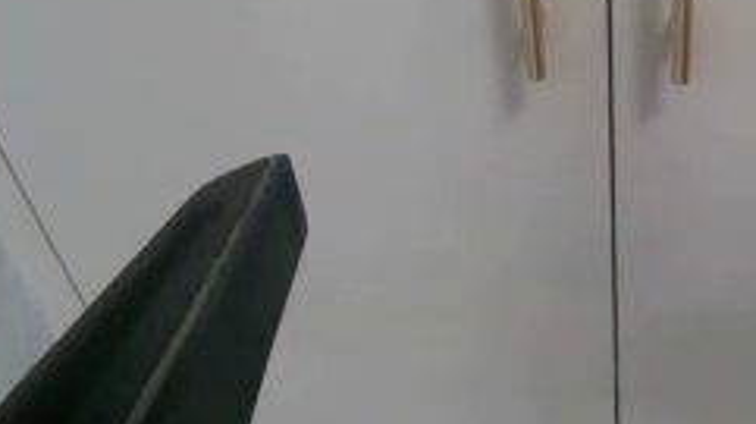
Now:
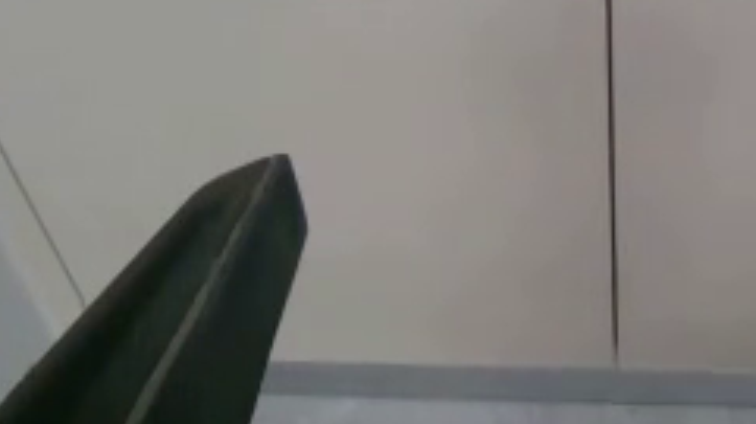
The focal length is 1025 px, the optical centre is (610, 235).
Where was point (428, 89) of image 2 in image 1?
[458, 274]
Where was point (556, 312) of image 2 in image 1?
out of view
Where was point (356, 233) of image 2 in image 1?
[392, 380]
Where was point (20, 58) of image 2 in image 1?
[108, 249]
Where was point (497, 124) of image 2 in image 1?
[517, 299]
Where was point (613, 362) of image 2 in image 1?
out of view
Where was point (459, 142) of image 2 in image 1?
[484, 313]
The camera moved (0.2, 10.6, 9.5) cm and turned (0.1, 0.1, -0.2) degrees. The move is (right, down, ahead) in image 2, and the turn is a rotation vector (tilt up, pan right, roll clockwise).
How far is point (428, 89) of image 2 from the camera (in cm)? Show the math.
Same point in image 1: (458, 274)
Lens distortion: small
Corrected for the turn = (458, 274) rotated by (-0.1, -0.1, 0.2) degrees = (456, 275)
Disparity in y = 275 - 89 = 186 px
Pixels from centre = 275 - 235 = 40 px
Depth = (focal length * move down - pixels from centre * move ahead) / disparity = (1025 * 10.6 - 40 * 9.5) / 186 = (10865 - 380) / 186 = 10485 / 186 = 56.4 cm
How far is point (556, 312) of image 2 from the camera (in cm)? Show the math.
Same point in image 1: out of view, so can't triangulate
Depth ~ 68.9 cm
